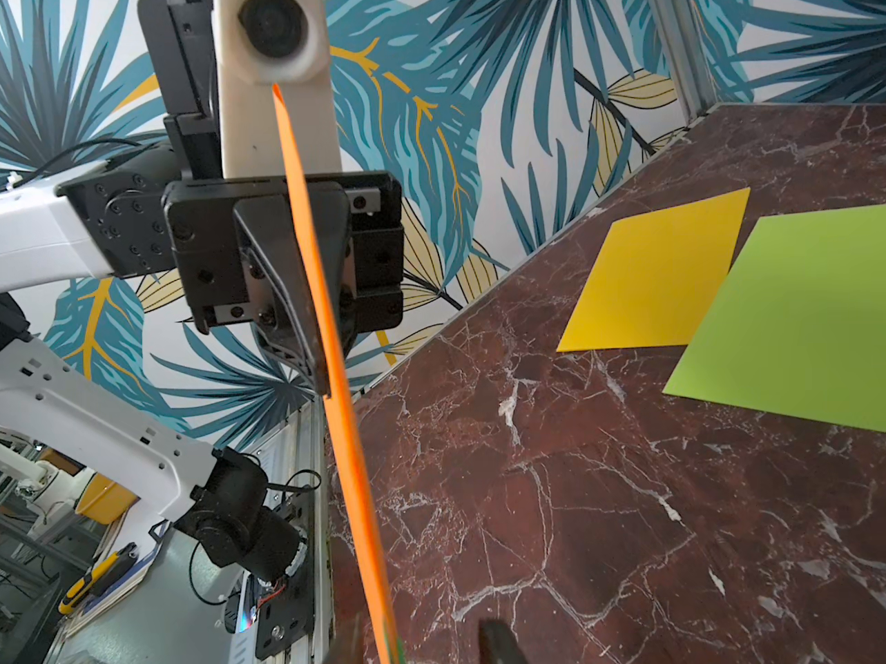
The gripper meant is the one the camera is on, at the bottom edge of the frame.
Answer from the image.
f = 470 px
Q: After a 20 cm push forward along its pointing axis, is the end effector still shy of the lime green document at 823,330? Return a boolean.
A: True
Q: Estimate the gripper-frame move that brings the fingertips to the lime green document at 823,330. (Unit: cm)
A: Right 29.9 cm, then down 3.7 cm, then forward 26.4 cm
